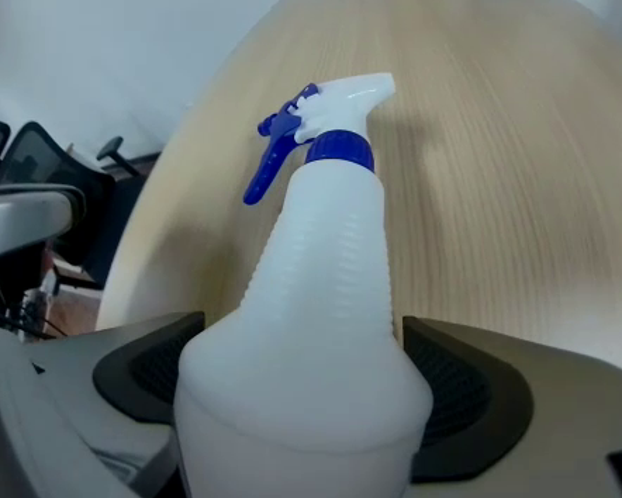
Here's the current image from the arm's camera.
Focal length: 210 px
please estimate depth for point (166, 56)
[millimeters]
746 millimeters

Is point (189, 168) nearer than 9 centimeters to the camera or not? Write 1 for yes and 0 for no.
0

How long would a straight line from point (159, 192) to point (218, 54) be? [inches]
40.9 inches

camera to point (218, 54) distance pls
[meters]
0.714 meters

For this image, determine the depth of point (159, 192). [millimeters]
214 millimeters

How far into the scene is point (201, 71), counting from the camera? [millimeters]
804 millimeters

